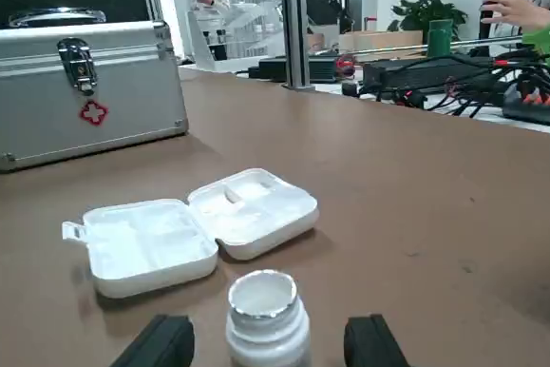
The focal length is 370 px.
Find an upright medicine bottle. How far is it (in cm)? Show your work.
Pixel: (263, 366)
Opposite edges: (228, 346), (310, 344)
Apparent size = √((310 − 228)² + (346 − 344)²) = 82 px
True size ≈ 3.1 cm
Distance from the camera = focal length × true size / apparent size = 370 × 3.1 / 82 = 14.0 cm
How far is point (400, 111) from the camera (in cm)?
59.6
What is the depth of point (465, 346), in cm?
17.4
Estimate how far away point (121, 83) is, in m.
0.483
